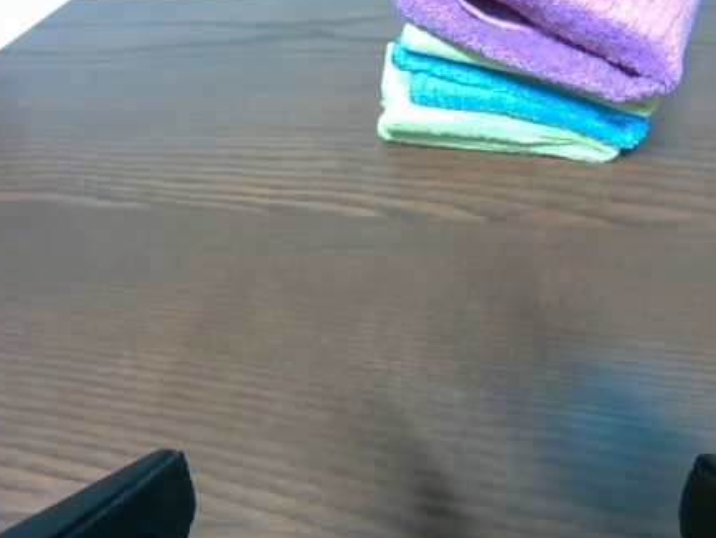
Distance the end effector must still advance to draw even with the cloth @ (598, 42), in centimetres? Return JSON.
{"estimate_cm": 23.4}
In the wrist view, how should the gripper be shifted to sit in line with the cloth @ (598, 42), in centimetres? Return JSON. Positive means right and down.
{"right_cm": 8.7, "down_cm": -6.6}
